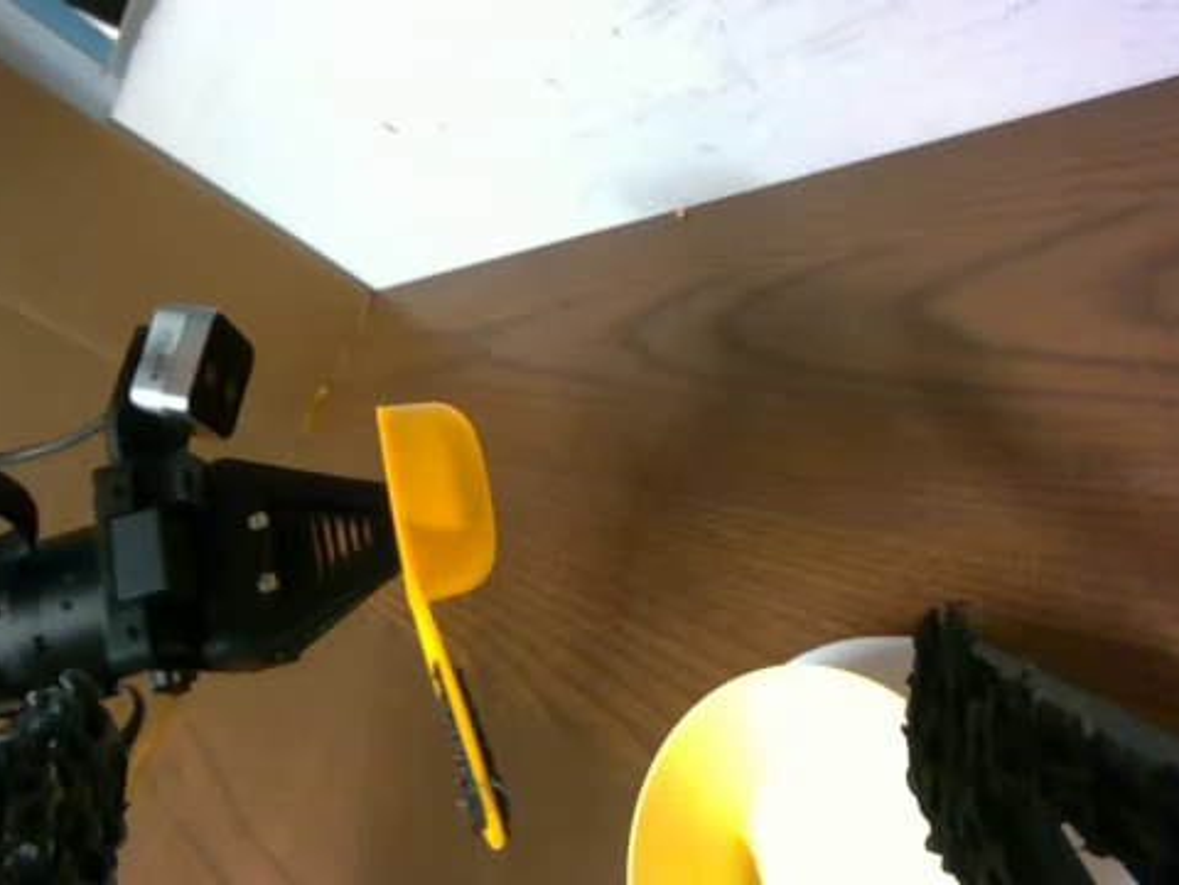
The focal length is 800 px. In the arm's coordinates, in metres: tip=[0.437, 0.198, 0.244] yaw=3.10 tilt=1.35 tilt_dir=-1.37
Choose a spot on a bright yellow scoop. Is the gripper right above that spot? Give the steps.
Bright yellow scoop: pixel (438, 490)
Where the gripper would land: below the picture
Error right in the picture: about -0.067 m
Error up in the picture: about 0.112 m
Picture right, in the arm's axes = (cos(yaw), sin(yaw)) = (cos(3.10), sin(3.10)) = (-0.999, 0.042)
Picture up, in the arm's axes = (-sin(yaw), cos(yaw)) = (-0.042, -0.999)
Move = error right * picture right + error up * picture up = -0.067 * (-0.999, 0.042) + 0.112 * (-0.042, -0.999) = (0.062, -0.115) m
New position = tip + move = (0.437, 0.198) + (0.062, -0.115) = (0.499, 0.083) m
Length of the move = sqrt(0.062^2 + (-0.115)^2) = 0.131 m
Lined up (within 0.02 m)? 0.131 >= 0.02, so no
